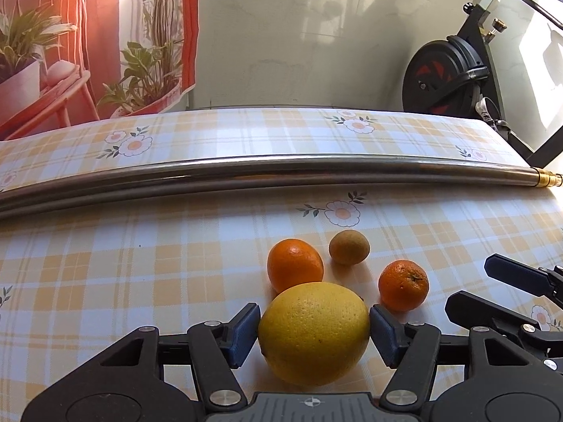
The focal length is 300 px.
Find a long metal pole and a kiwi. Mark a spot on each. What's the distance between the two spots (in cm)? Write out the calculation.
Long metal pole: pixel (148, 180), depth: about 21.1 cm
Kiwi: pixel (348, 249), depth: about 20.7 cm
Gap across the image: about 16.5 cm
Depth gap = 21.1 - 20.7 = 0.4 cm
Straight-line distance = sqrt(gap across the image^2 + depth gap^2) = sqrt(16.5^2 + 0.4^2) = 16.5 cm
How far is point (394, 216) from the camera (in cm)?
26.3
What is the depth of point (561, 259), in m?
0.276
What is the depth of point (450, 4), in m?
1.016
